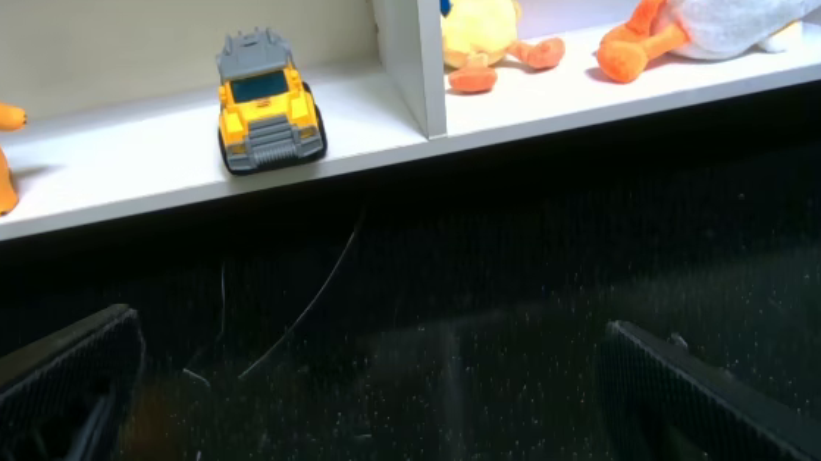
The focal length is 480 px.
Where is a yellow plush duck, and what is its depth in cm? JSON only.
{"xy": [479, 6], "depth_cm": 34.1}
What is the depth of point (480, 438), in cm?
23.2
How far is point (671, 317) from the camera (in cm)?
27.2
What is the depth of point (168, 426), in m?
0.265
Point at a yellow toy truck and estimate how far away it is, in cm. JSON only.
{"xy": [270, 135], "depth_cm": 26.6}
